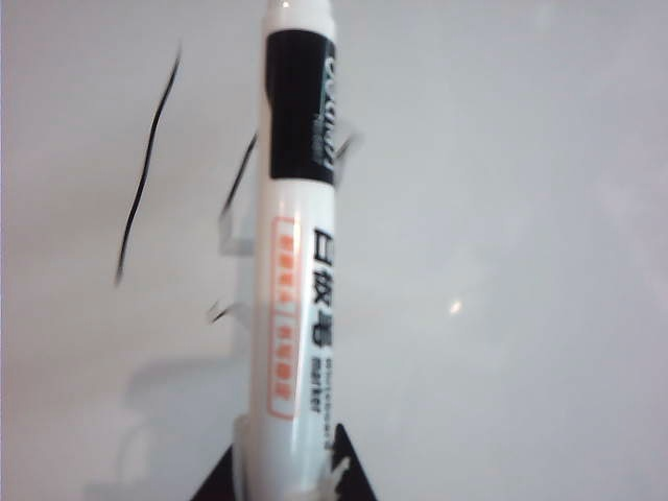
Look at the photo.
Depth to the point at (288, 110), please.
roughly 0.089 m
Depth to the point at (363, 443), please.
roughly 0.282 m
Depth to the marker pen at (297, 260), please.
roughly 0.087 m
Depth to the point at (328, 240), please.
roughly 0.092 m
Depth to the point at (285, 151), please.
roughly 0.088 m
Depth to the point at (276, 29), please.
roughly 0.091 m
